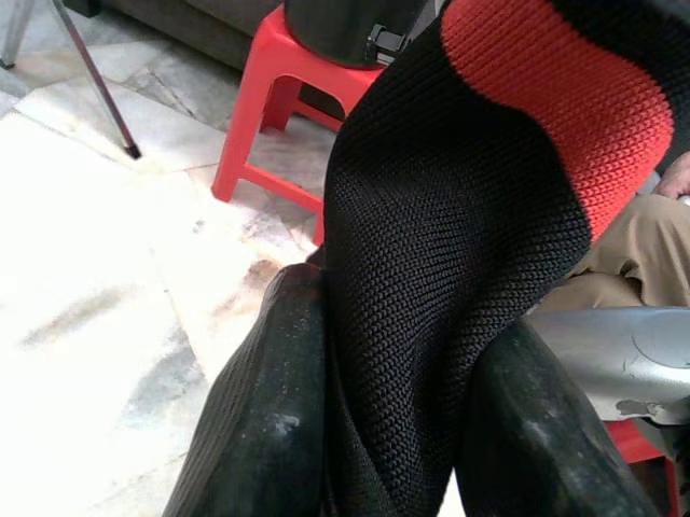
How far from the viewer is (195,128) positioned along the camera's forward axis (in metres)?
1.116

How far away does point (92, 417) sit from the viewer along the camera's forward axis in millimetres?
700

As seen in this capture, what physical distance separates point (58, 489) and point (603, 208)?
82.5 cm

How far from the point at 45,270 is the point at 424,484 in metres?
0.941

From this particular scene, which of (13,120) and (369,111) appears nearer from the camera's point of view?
(369,111)

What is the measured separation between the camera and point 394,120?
0.226ft

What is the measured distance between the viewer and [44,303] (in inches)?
30.25

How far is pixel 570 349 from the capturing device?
0.327 metres

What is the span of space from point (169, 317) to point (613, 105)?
0.878m

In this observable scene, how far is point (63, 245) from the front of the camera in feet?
2.749

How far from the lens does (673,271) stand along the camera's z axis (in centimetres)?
58.3

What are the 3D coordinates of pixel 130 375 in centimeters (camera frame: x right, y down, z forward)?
(-38.8, 20.8, 75.3)

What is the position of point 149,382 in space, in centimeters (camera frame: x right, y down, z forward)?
(-35.8, 22.3, 75.8)

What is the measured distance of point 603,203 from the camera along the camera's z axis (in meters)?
0.060

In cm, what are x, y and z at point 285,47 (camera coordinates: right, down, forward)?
(-12.1, -37.9, 77.9)

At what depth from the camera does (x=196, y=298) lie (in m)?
0.874

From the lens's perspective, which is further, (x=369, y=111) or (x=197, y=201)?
(x=197, y=201)

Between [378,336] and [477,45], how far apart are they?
0.142 feet

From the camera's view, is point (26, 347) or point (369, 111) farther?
point (26, 347)

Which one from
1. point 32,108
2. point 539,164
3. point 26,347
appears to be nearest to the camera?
point 539,164

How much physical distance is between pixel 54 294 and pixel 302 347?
2.951ft

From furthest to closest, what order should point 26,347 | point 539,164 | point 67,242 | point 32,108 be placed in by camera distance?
1. point 32,108
2. point 67,242
3. point 26,347
4. point 539,164
